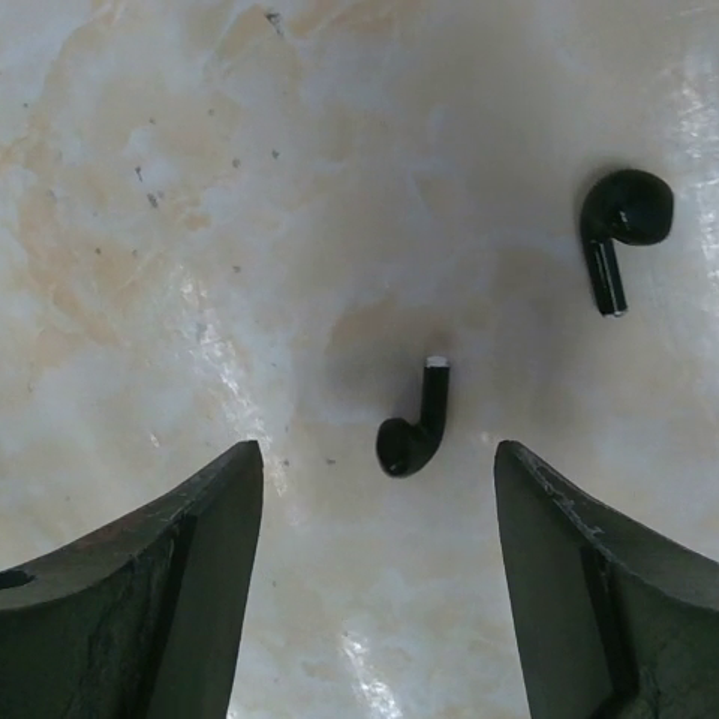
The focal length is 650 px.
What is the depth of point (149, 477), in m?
0.192
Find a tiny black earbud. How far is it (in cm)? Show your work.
Pixel: (626, 210)
Edge pixels: (592, 279), (650, 174)
Size in the image = sqrt((650 - 592)^2 + (279 - 174)^2) = 120 px
Real size: about 2.5 cm
Distance = focal length * real size / size in the image = 650 * 2.5 / 120 = 13.5 cm
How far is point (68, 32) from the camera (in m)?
0.150
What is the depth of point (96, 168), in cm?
16.1
